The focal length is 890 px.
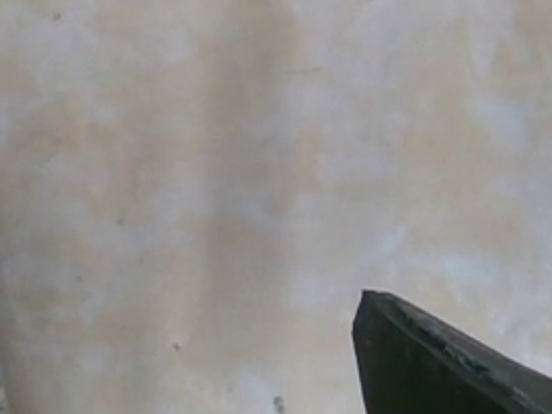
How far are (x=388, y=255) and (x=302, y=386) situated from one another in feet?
0.195

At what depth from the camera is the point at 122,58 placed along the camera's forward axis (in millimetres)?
359

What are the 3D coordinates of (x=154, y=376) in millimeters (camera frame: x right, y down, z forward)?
(-49, 67, 350)

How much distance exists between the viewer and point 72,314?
353 mm

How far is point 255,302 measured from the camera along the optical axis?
1.145ft

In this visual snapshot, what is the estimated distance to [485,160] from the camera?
34.7cm

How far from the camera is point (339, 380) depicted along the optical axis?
34.5 centimetres

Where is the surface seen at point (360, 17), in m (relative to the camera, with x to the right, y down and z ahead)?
(0.031, -0.074, 0.354)

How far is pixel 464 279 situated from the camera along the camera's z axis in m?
0.345

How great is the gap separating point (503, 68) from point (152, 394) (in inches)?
7.17

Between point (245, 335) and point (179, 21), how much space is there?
0.128 meters

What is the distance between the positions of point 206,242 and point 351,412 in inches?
3.31

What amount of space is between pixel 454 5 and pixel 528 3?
0.086ft

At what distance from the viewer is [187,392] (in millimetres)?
349

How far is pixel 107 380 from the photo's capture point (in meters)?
0.351

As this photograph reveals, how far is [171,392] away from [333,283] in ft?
0.249

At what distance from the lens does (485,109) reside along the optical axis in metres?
0.349

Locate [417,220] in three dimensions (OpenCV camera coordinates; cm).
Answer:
(5.1, 0.5, 34.7)
